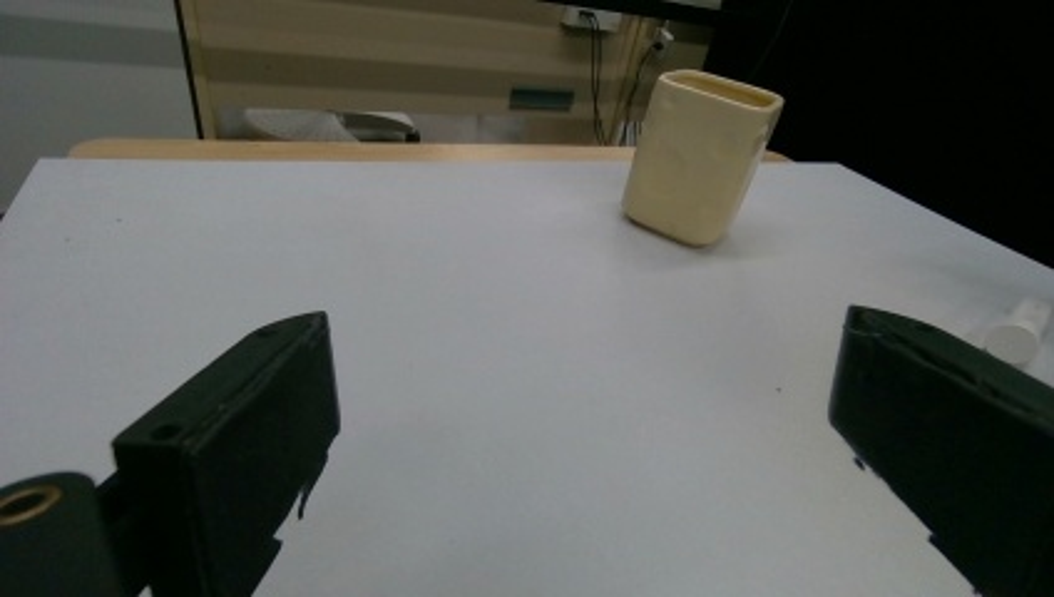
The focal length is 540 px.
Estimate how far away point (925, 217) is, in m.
0.57
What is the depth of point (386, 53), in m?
1.37
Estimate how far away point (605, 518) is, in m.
0.21
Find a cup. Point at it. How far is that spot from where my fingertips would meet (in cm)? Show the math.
Where the fingertips would meet: pixel (573, 334), depth ≈ 11.4 cm
Cup: pixel (712, 118), depth ≈ 36.1 cm
Forward = object depth - fingertip depth = 36.1 - 11.4 = 24.7 cm
Right of the fingertips ≈ 11.4 cm
Down from the fingertips ≈ -12.9 cm
Straight-line distance = √(forward² + right² + down²) = √(24.7² + 11.4² + (-12.9)²) = 30.1 cm
